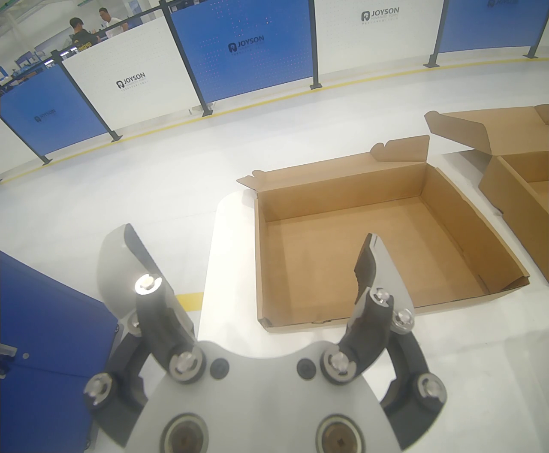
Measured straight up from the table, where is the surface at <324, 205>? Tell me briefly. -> Its height is 1.9cm.
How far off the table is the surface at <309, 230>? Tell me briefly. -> It's 0.0cm up.
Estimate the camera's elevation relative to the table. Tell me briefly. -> It's 31.6cm up.
